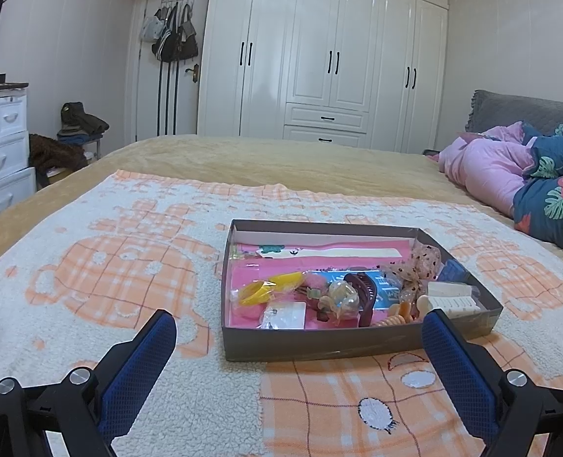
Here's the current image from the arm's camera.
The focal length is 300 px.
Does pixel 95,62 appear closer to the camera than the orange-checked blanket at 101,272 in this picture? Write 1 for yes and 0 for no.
0
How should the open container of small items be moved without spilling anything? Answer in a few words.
Keep it level and move slowly
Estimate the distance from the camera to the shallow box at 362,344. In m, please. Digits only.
0.25
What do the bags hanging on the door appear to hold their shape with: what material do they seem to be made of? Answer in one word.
Leather
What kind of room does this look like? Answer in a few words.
A bedroom
